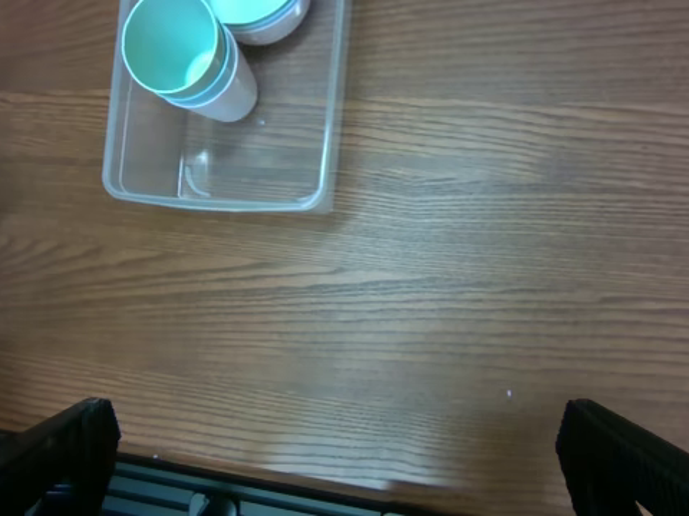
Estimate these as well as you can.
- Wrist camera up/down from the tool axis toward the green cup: up
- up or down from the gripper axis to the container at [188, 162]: down
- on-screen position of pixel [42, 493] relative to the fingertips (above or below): below
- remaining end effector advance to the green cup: 33.9 cm
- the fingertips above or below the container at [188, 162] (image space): below
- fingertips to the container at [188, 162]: 41.9 cm
